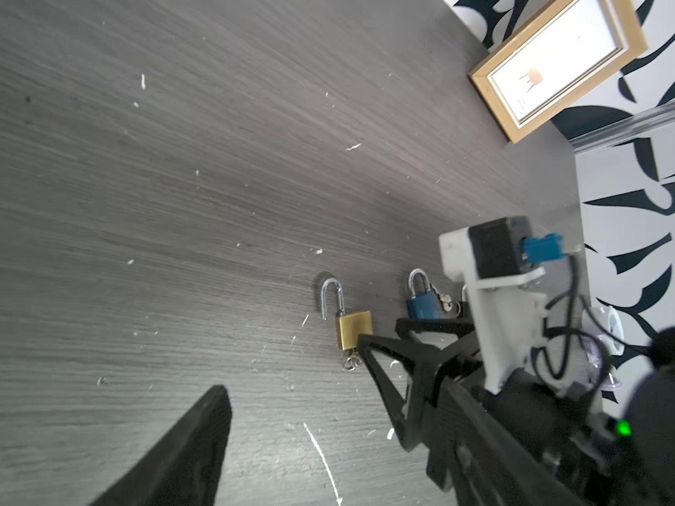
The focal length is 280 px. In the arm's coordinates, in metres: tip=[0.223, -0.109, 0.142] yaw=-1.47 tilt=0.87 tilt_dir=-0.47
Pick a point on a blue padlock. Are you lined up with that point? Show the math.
Blue padlock: pixel (424, 302)
Going straight down, the gripper lands at: (226, 357)
Error right in the image ≈ 0.199 m
Error up in the image ≈ 0.039 m
Image right, in the arm's axes = (cos(yaw), sin(yaw)) = (cos(-1.47), sin(-1.47)) = (0.101, -0.995)
Image up, in the arm's axes = (-sin(yaw), cos(yaw)) = (0.995, 0.101)
Move = error right × image right + error up × image up = 0.199 × (0.101, -0.995) + 0.039 × (0.995, 0.101) = (0.059, -0.194) m
Target = tip + move = (0.223, -0.109) + (0.059, -0.194) = (0.282, -0.303) m
Length of the move = √(0.059² + (-0.194)²) = 0.203 m
Lined up (within 0.02 m)? 0.203 ≥ 0.02, so no
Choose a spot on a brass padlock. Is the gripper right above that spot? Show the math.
Brass padlock: pixel (354, 324)
Going straight down, the gripper lands at: (226, 357)
Error right in the image ≈ 0.112 m
Error up in the image ≈ 0.020 m
Image right, in the arm's axes = (cos(yaw), sin(yaw)) = (cos(-1.47), sin(-1.47)) = (0.101, -0.995)
Image up, in the arm's axes = (-sin(yaw), cos(yaw)) = (0.995, 0.101)
Move = error right × image right + error up × image up = 0.112 × (0.101, -0.995) + 0.020 × (0.995, 0.101) = (0.031, -0.109) m
Target = tip + move = (0.223, -0.109) + (0.031, -0.109) = (0.254, -0.218) m
Length of the move = √(0.031² + (-0.109)²) = 0.113 m
Lined up (within 0.02 m)? 0.113 ≥ 0.02, so no
